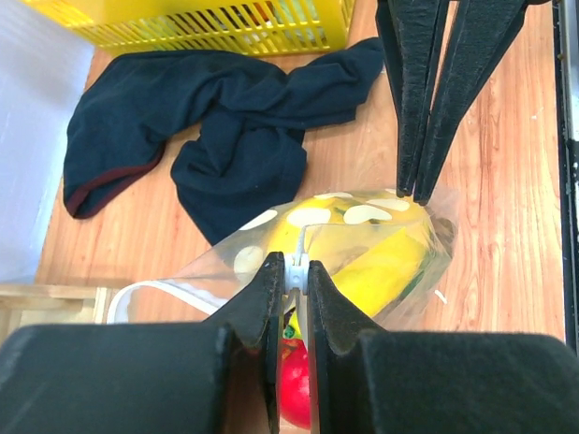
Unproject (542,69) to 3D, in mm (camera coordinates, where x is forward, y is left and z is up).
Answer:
(368, -263, 153)

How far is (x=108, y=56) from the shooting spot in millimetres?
651

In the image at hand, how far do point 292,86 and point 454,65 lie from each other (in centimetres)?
32.0

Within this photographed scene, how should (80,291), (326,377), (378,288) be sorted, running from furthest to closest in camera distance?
(80,291) > (378,288) > (326,377)

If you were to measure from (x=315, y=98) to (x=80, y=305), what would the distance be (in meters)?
0.423

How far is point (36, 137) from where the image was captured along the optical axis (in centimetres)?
60.5

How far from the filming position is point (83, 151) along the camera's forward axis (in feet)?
1.753

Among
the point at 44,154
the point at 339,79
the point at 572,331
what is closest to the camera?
the point at 572,331

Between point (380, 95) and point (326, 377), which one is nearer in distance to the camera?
point (326, 377)

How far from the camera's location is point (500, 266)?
0.340 meters

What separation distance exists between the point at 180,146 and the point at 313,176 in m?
0.213

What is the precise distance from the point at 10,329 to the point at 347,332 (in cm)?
65.8

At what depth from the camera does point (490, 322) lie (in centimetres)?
33.3

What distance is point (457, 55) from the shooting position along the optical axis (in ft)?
0.316

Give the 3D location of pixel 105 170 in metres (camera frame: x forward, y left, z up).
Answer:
(0.540, 0.270, 0.068)

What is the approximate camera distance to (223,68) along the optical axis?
44.5 cm

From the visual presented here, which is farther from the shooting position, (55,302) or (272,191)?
(55,302)

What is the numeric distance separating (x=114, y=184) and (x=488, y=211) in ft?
1.655

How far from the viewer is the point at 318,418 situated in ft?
0.227

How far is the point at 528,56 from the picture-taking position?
0.376 metres

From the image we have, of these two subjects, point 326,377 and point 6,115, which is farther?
point 6,115

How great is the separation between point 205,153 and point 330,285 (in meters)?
0.394

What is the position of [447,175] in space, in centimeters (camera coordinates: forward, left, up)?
(38.0, -16.7, 4.4)
